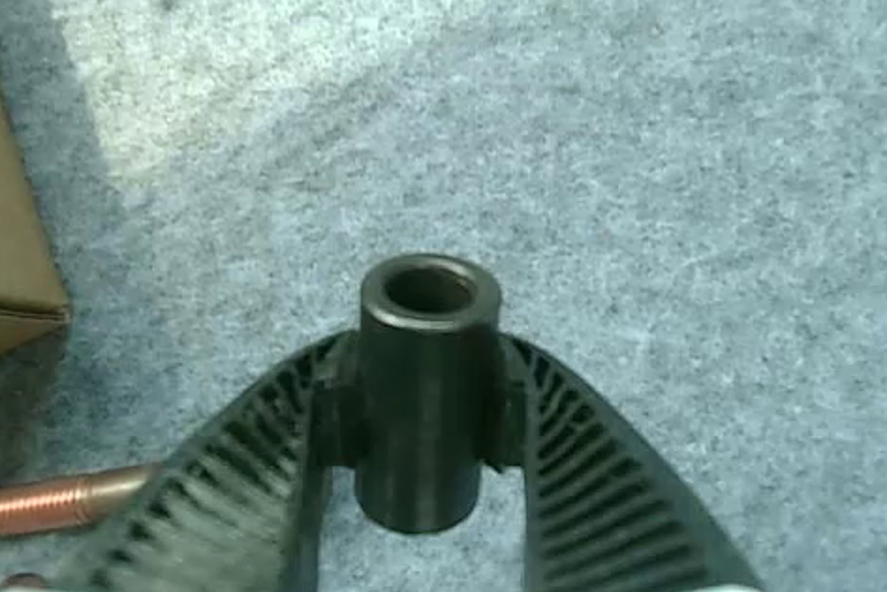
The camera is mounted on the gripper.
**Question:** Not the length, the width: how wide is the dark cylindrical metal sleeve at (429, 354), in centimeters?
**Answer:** about 1.8 centimeters

